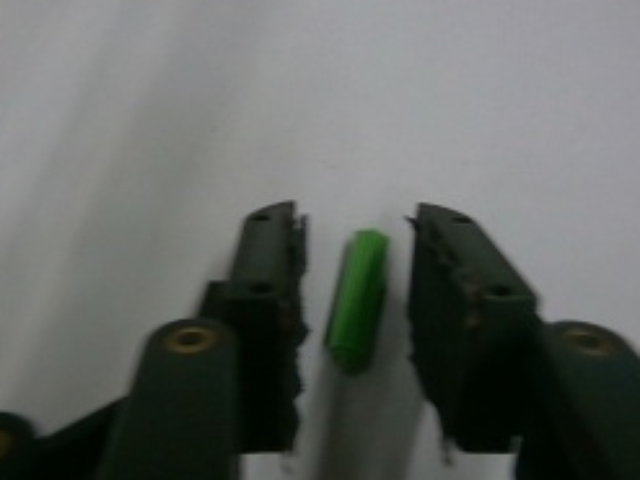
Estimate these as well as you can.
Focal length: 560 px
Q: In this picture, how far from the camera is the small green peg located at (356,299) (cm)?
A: 10.7 cm
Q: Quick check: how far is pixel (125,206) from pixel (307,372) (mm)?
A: 51 mm
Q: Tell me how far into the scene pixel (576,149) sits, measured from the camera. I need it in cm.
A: 12.8 cm
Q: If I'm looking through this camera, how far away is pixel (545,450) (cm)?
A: 6.7 cm
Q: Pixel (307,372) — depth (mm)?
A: 106 mm
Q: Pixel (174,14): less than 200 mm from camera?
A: yep
